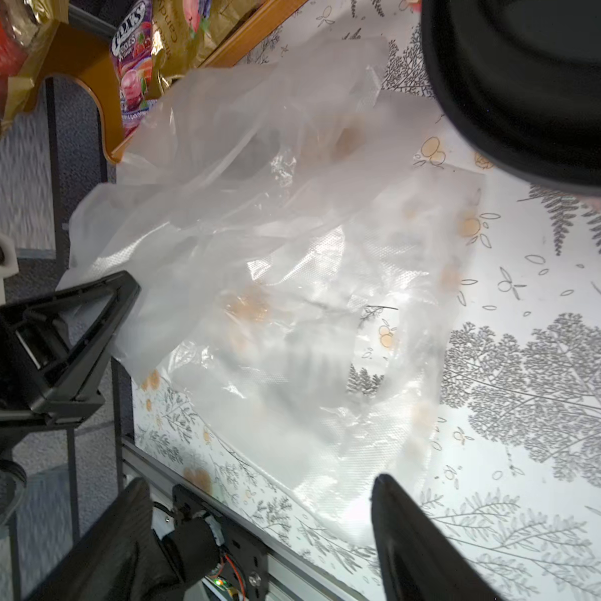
The horizontal and vertical correction to target the black lid at column 588, row 90 is 2.2 in to the right and 3.6 in up.
The black lid at column 588, row 90 has a depth from the camera of 2.2 in.
